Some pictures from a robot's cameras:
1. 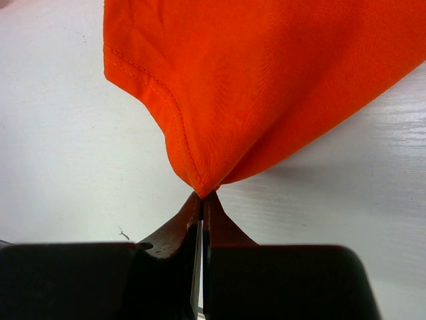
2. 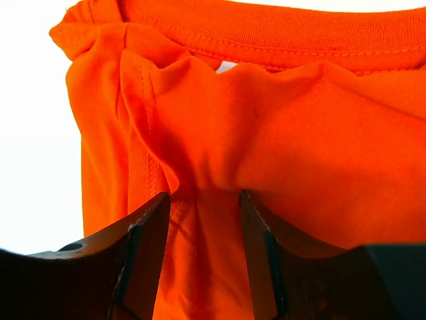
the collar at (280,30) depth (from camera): 0.124 m
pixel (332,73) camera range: 0.116 m
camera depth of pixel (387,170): 0.115 m
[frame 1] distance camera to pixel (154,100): 0.167 m
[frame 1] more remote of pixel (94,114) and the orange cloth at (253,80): pixel (94,114)
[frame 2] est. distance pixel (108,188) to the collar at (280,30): 0.135 m
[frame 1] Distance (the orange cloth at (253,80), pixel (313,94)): 0.030 m
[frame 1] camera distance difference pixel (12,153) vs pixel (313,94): 0.179 m
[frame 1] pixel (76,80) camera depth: 0.206 m
